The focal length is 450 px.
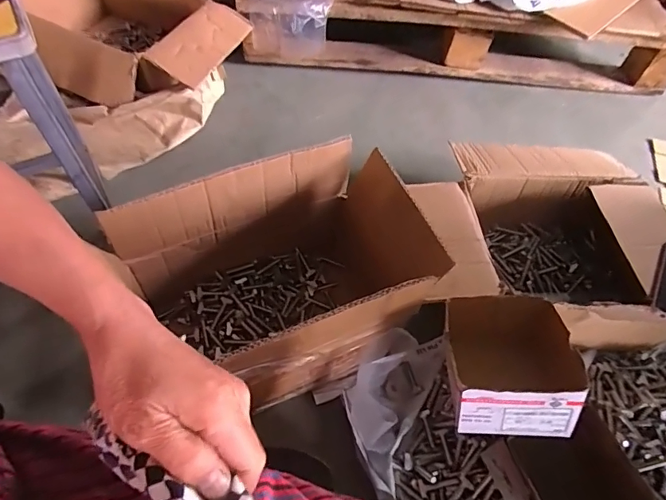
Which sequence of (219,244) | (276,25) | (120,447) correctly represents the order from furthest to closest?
(276,25) → (219,244) → (120,447)

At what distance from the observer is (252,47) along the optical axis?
106.1cm

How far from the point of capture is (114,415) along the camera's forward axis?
8.90 inches

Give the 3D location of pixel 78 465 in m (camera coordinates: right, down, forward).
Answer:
(-0.175, 0.148, 0.307)

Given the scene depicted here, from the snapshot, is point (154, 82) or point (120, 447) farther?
point (154, 82)

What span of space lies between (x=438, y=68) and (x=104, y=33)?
2.875ft

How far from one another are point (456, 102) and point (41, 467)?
3.328ft

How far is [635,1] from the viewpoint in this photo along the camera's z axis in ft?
3.593

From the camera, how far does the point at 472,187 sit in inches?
30.58

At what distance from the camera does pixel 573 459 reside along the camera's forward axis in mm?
556

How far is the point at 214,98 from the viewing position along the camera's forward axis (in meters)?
0.965

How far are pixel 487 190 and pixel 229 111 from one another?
596 millimetres

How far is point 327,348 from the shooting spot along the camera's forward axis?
1.814 ft

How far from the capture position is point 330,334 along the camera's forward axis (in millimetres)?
529

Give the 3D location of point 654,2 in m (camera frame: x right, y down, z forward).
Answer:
(0.806, -0.620, 1.124)

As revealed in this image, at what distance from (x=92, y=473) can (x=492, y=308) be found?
47.1 centimetres

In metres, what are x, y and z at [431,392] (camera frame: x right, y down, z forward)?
(0.152, 0.220, 0.692)

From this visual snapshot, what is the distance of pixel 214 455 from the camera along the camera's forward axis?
0.224 meters

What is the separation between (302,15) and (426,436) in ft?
2.892

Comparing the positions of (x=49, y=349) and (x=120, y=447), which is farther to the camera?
(x=49, y=349)

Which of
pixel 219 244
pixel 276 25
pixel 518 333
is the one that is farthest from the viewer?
pixel 276 25

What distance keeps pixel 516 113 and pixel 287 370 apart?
0.881 metres

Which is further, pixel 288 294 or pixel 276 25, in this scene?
pixel 276 25
